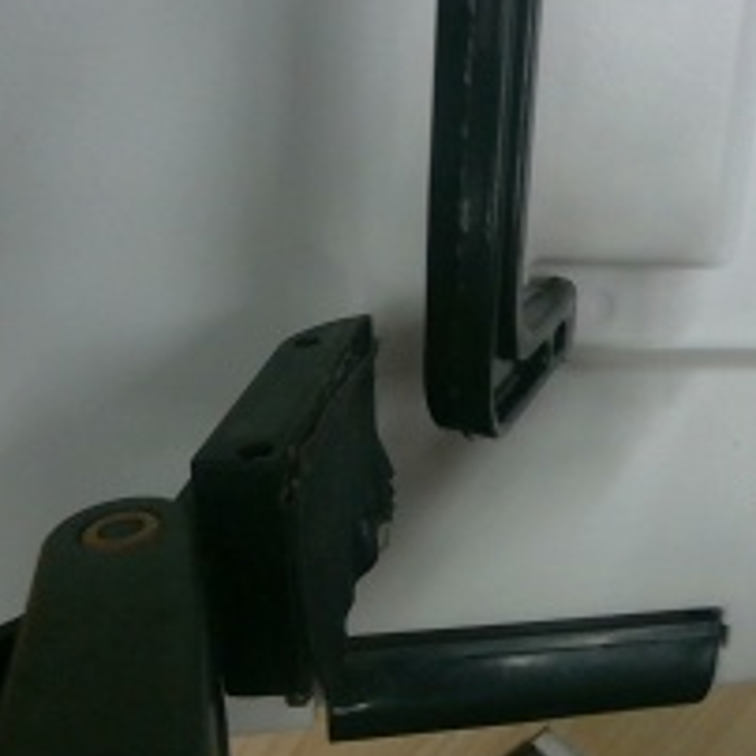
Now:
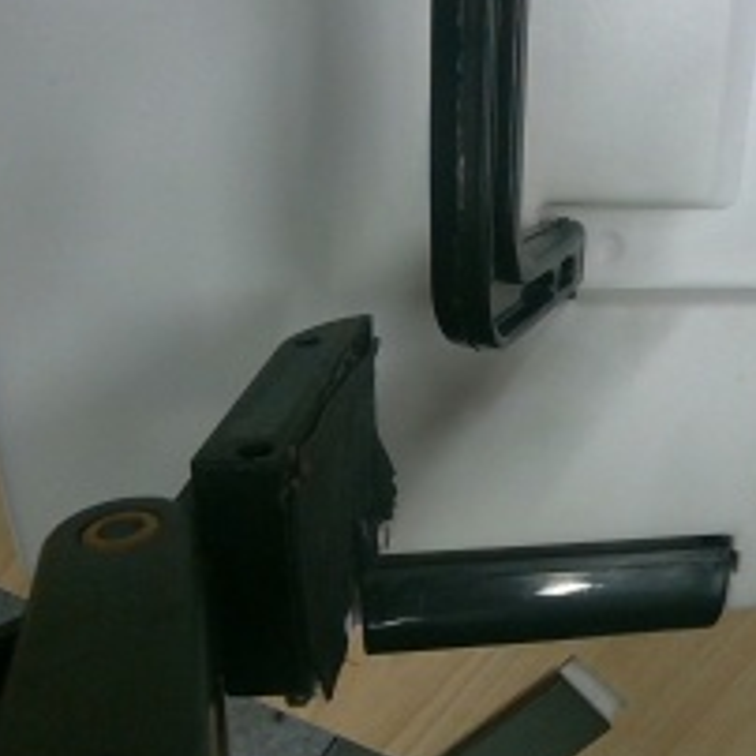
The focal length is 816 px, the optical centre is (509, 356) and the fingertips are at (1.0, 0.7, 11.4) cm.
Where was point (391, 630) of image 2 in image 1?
[361, 713]
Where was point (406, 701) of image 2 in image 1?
out of view
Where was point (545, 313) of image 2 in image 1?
[540, 386]
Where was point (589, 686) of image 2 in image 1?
out of view
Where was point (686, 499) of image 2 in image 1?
[678, 572]
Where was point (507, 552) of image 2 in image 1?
[489, 630]
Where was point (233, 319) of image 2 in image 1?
[197, 349]
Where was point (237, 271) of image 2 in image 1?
[200, 295]
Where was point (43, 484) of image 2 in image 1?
out of view
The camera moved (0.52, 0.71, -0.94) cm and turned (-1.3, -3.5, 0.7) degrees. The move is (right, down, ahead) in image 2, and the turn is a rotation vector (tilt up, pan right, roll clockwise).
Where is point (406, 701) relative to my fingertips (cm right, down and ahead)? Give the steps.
In image 1: out of view, so can't triangulate
Depth by eye ≈ 17.8 cm
Right of the camera = (x - centre x) * depth / focal length = (406 - 509) * 17.8 / 816 = -2.2 cm
Down from the camera = (y - centre y) * depth / focal length = (701 - 356) * 17.8 / 816 = 7.5 cm
From the fingertips = (right, down, depth) - fingertips = (-2.2, 7.5, 17.8) - (1.0, 0.7, 11.4) = (-3.2, 6.8, 6.4) cm
If I closed now, would that point be between the fingertips? no
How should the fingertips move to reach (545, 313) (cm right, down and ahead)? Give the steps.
In image 1: (540, 386)
Lens distortion: small
With the camera's turn undone = (540, 386) rotated by (1.3, 3.5, -0.7) degrees = (590, 367)
Shift in y = 367 - 313 = 54 px
Pixels from centre = 367 - 356 = 11 px
Depth = (focal length * move down - pixels from centre * move ahead) / shift = (816 * 0.71 - 11 * (-0.94)) / 54 = (579.36 - (-10.34)) / 54 = 589.7 / 54 = 10.9 cm
Right of the camera = (x - centre x) * depth / focal length = (545 - 509) * 10.9 / 816 = 0.5 cm
Down from the camera = (y - centre y) * depth / focal length = (313 - 356) * 10.9 / 816 = -0.6 cm
From the fingertips = (right, down, depth) - fingertips = (0.5, -0.6, 10.9) - (1.0, 0.7, 11.4) = (-0.5, -1.3, -0.5) cm
If I closed now, would that point be between the fingertips? maybe
